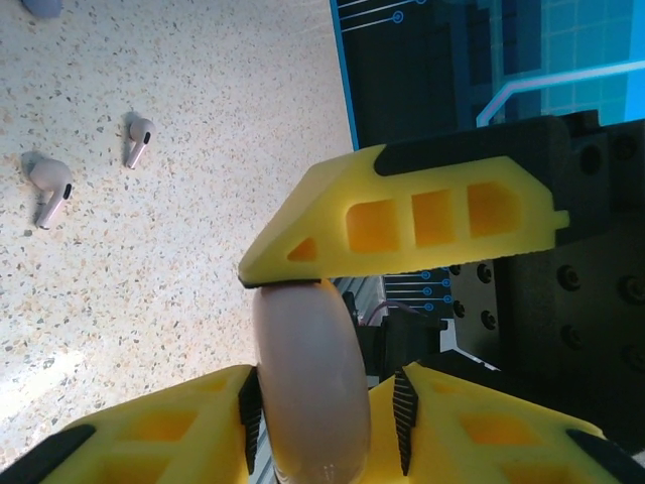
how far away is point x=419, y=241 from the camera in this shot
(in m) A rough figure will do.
0.08
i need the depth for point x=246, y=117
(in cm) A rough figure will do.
36
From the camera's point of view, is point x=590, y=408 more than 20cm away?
Nope.
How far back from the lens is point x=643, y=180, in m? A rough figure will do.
0.09
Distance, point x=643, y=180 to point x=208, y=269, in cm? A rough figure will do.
27
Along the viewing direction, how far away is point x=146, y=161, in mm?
249
